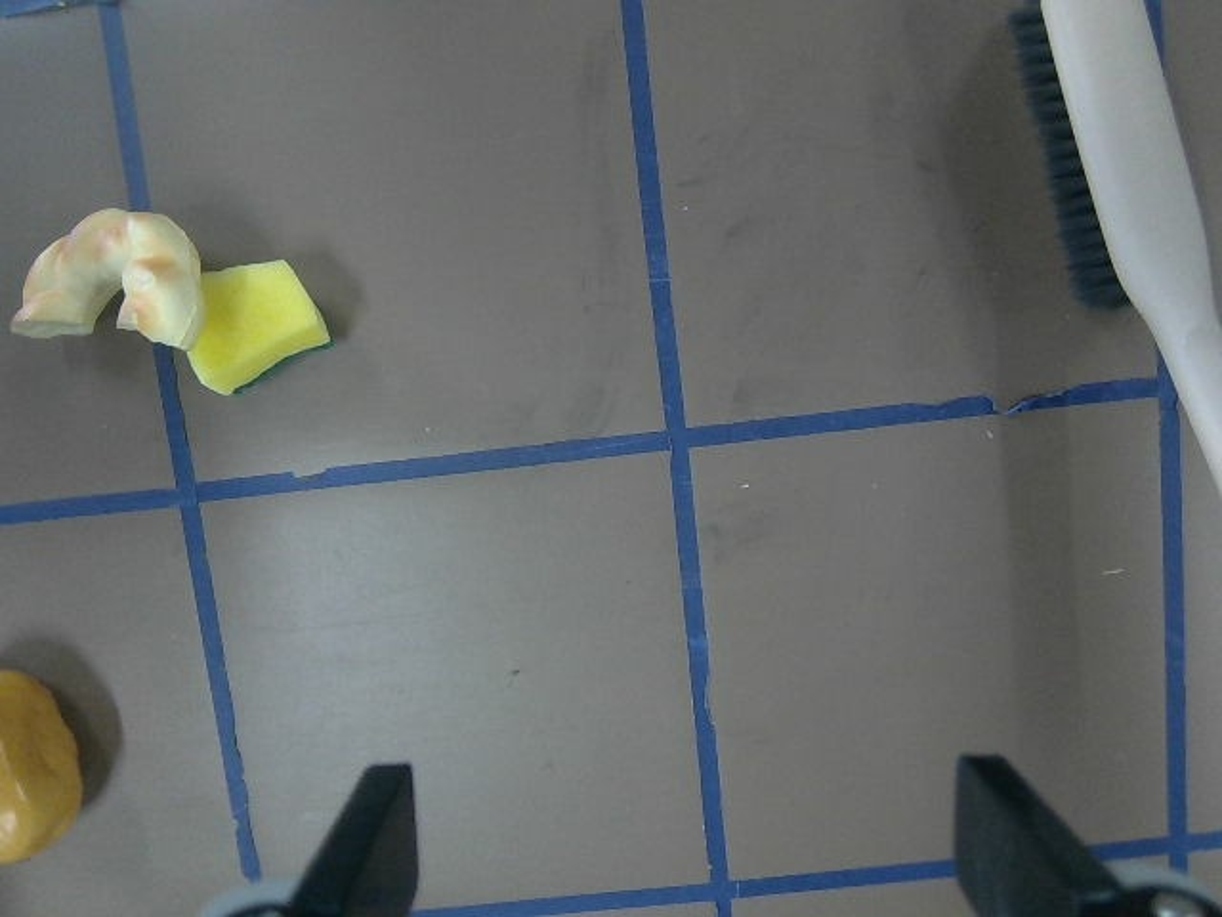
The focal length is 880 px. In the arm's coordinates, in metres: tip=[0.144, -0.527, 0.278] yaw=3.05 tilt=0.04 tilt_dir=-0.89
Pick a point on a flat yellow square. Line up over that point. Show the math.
Flat yellow square: pixel (254, 323)
Spot straight below the gripper: (655, 537)
Offset right in the picture ≈ -0.183 m
Offset up in the picture ≈ 0.108 m
Picture right, in the arm's axes = (cos(yaw), sin(yaw)) = (cos(3.05), sin(3.05)) = (-0.996, 0.091)
Picture up, in the arm's axes = (-sin(yaw), cos(yaw)) = (-0.091, -0.996)
Move = offset right × picture right + offset up × picture up = -0.183 × (-0.996, 0.091) + 0.108 × (-0.091, -0.996) = (0.172, -0.124) m
Target = tip + move = (0.144, -0.527) + (0.172, -0.124) = (0.316, -0.651) m
Length of the move = √(0.172² + (-0.124)²) = 0.212 m
Lined up to begin with (within 0.02 m)? 0.212 ≥ 0.02, so no
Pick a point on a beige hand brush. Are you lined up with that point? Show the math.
Beige hand brush: pixel (1146, 209)
Spot straight below the gripper: (655, 537)
Offset right in the picture ≈ 0.204 m
Offset up in the picture ≈ 0.143 m
Picture right, in the arm's axes = (cos(yaw), sin(yaw)) = (cos(3.05), sin(3.05)) = (-0.996, 0.091)
Picture up, in the arm's axes = (-sin(yaw), cos(yaw)) = (-0.091, -0.996)
Move = offset right × picture right + offset up × picture up = 0.204 × (-0.996, 0.091) + 0.143 × (-0.091, -0.996) = (-0.216, -0.124) m
Target = tip + move = (0.144, -0.527) + (-0.216, -0.124) = (-0.072, -0.651) m
Length of the move = √((-0.216)² + (-0.124)²) = 0.249 m
Lined up (within 0.02 m)? 0.249 ≥ 0.02, so no
